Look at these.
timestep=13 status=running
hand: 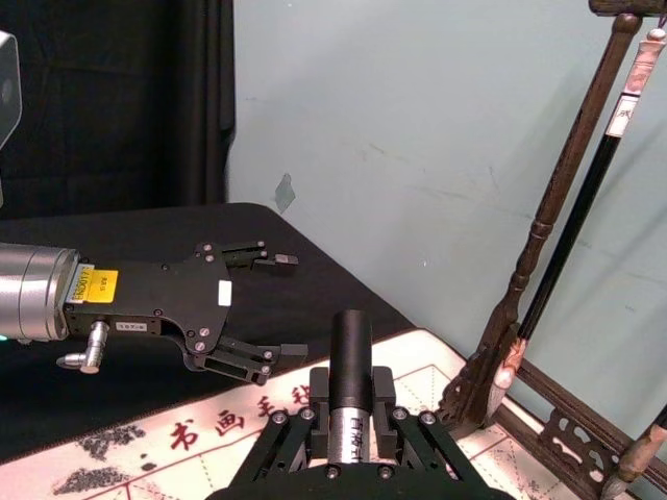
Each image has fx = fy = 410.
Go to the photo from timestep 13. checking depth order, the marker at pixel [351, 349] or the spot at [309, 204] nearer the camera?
The marker at pixel [351, 349].

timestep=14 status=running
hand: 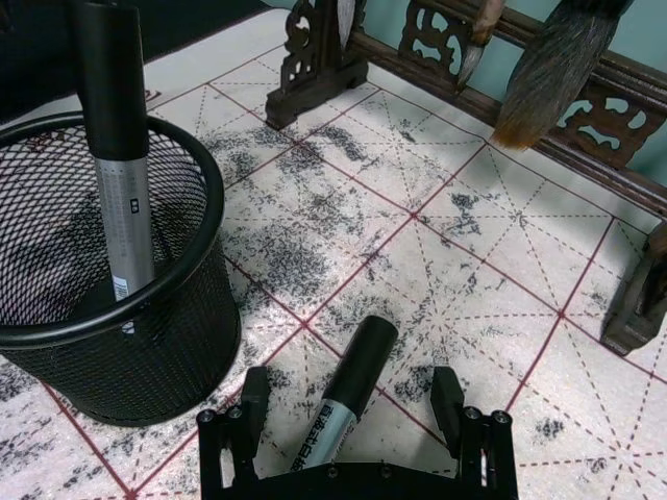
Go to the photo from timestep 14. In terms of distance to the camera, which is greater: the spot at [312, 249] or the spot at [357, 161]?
The spot at [357, 161].

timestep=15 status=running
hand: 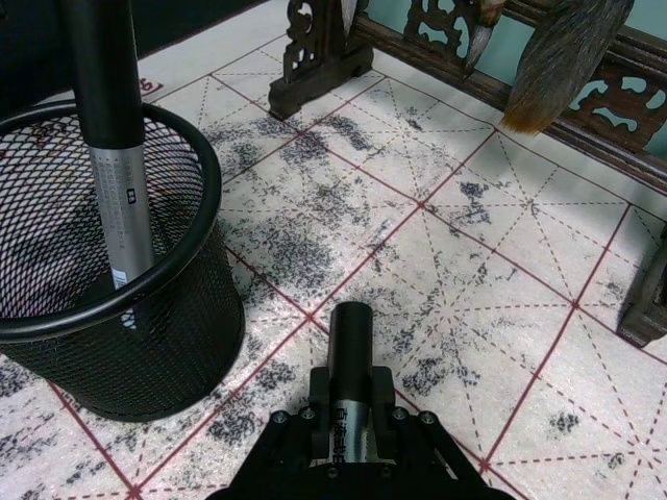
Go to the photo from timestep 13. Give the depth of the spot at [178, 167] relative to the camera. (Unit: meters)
0.907 m.

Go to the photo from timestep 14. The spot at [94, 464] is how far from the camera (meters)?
0.161 m.

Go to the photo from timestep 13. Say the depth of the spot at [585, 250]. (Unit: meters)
0.339 m.

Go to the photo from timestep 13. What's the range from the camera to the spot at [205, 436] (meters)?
0.319 m.

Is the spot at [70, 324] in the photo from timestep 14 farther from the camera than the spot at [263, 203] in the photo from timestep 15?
No.

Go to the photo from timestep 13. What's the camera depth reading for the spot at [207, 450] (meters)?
0.308 m.

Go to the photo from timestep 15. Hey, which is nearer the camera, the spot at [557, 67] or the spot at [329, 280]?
The spot at [557, 67].

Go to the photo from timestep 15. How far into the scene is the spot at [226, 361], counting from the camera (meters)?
0.177 m.

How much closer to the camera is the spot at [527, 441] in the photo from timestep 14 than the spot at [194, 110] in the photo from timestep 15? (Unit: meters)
0.105 m.

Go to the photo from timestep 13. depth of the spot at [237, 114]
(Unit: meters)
0.862 m.

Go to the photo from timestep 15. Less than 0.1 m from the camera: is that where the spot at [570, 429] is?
No.

